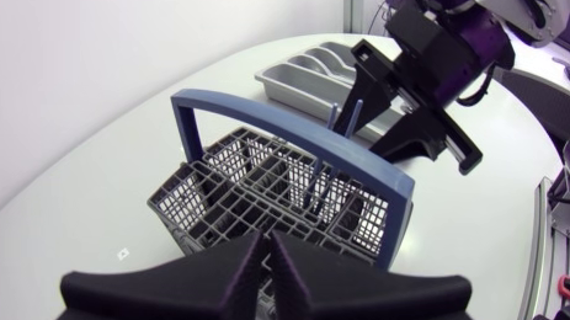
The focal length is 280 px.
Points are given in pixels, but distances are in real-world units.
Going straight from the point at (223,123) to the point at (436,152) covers 43.1 centimetres.
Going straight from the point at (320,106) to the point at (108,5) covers 52.9 centimetres.
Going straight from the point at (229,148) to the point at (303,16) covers 95.1 centimetres.
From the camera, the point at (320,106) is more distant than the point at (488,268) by 21.1 centimetres.
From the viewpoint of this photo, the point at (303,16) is 105.2 centimetres away.
